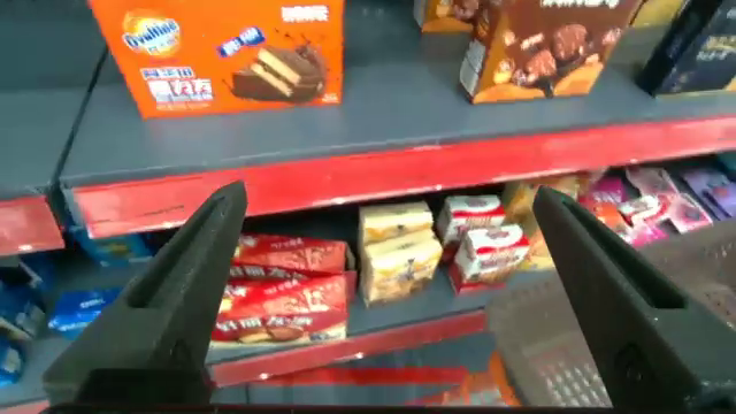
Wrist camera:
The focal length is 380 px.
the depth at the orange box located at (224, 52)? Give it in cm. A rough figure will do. Around 30 centimeters.
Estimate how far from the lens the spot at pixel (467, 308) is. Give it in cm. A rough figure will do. Looks like 76 centimeters.
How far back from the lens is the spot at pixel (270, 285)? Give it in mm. It's 610 millimeters away.
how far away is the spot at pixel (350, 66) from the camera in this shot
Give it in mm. Looks like 400 millimeters.
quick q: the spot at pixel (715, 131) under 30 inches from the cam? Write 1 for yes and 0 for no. 1
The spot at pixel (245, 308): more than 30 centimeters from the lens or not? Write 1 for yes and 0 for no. 1
